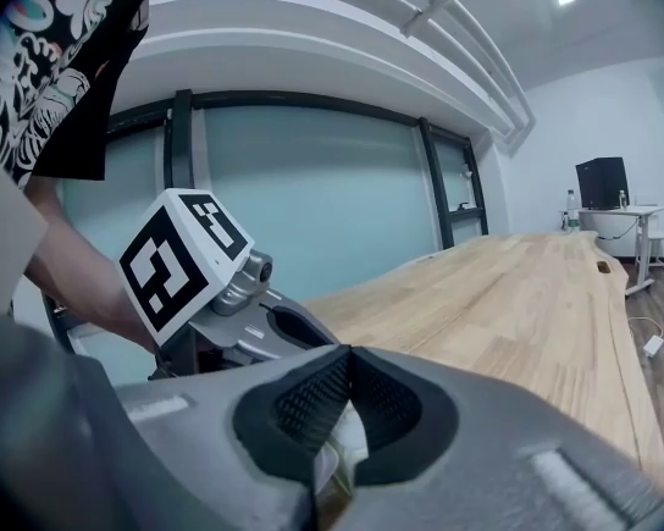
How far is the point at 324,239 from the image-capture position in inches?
40.98

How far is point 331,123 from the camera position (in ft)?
3.263

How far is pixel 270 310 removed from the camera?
153mm

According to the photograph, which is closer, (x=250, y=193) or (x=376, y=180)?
(x=250, y=193)

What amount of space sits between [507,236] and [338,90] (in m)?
1.378

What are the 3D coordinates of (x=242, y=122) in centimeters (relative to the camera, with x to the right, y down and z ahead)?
(-49.6, -75.4, 79.0)

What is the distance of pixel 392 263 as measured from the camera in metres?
1.265

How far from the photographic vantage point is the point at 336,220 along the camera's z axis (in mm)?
1064

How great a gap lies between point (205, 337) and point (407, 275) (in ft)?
2.165

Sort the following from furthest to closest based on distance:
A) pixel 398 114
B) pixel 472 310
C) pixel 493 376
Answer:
1. pixel 398 114
2. pixel 472 310
3. pixel 493 376

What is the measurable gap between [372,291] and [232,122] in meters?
1.085

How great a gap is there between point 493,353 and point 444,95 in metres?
1.789

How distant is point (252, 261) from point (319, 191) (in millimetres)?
961

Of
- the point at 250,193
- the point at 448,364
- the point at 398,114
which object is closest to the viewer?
the point at 448,364

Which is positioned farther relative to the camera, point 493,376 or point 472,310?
point 472,310

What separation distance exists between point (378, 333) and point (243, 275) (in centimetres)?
27.4

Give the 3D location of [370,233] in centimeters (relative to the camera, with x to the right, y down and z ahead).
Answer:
(25.0, -20.7, 117.1)

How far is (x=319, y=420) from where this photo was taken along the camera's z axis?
74 millimetres

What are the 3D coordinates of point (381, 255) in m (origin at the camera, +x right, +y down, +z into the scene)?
(0.335, -0.066, 1.220)

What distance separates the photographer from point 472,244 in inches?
34.08

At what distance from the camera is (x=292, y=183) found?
94.0 centimetres

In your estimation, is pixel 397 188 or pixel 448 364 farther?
pixel 397 188

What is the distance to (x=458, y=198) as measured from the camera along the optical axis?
1.636 meters
